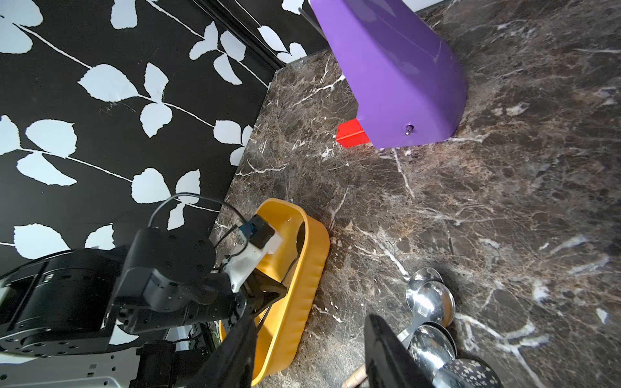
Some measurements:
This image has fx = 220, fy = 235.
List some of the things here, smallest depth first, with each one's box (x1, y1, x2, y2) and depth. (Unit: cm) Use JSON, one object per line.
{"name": "metal ladle", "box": [342, 280, 455, 388], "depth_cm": 20.2}
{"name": "metal ladle", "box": [410, 322, 456, 382], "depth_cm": 20.6}
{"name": "purple metal container", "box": [310, 0, 467, 148], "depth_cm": 21.2}
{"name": "metal ladle", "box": [406, 267, 444, 311], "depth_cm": 22.4}
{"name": "red plastic object", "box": [336, 119, 370, 148], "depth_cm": 33.8}

